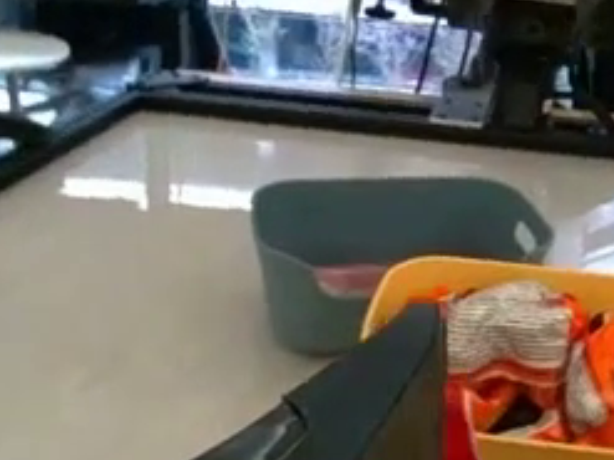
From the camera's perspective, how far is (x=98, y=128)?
74.6 centimetres

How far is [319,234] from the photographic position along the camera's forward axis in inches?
19.22

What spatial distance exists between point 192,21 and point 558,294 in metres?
2.27

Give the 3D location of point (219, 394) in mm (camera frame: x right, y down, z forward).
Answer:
(-37, 75, 387)

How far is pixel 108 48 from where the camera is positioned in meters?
2.31

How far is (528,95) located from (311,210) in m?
0.32

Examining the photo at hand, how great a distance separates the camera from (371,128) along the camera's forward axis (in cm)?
76.6

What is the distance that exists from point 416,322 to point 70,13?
2353 millimetres

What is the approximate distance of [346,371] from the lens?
0.08 meters

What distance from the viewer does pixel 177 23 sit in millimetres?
2371

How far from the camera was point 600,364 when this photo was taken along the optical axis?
313 mm

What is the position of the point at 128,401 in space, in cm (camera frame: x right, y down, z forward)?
(-7.6, 7.6, 38.3)

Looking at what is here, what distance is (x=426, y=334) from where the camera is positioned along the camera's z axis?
9.2cm

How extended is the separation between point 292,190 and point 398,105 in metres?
0.36

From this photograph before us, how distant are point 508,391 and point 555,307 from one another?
0.142 ft

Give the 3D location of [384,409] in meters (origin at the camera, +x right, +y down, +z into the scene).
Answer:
(0.007, 0.016, 0.074)

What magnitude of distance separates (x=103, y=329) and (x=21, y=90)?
5.934ft

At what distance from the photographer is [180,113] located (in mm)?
800
